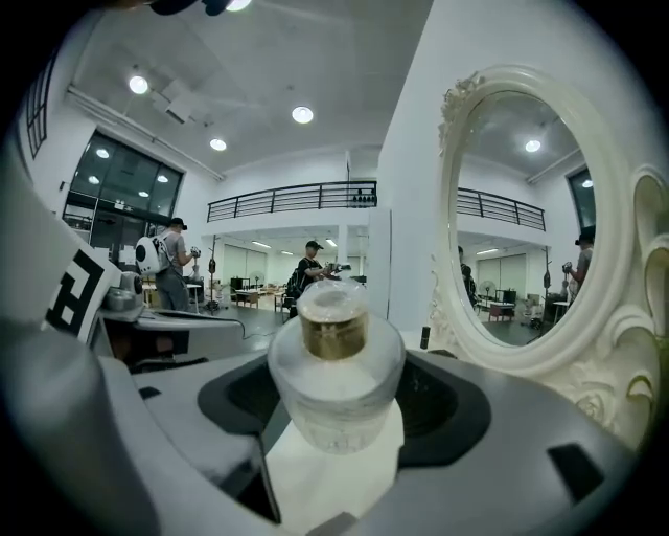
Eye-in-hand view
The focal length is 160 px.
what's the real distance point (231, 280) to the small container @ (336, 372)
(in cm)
Approximately 593 cm
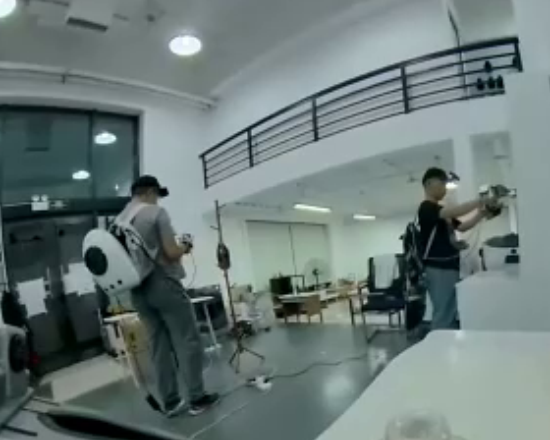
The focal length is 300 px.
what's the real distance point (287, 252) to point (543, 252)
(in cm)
Approximately 508 cm
